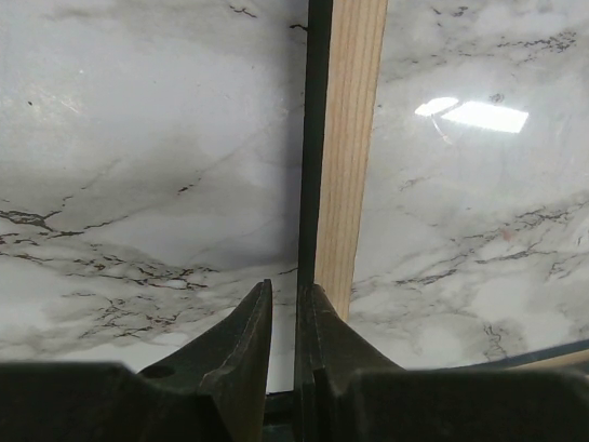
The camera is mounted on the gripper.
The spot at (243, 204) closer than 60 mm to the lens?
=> no
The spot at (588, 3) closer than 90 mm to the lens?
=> no
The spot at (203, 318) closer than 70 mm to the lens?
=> no
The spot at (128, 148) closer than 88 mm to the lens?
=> no
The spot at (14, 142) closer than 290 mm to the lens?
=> yes
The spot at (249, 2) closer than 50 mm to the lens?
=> no
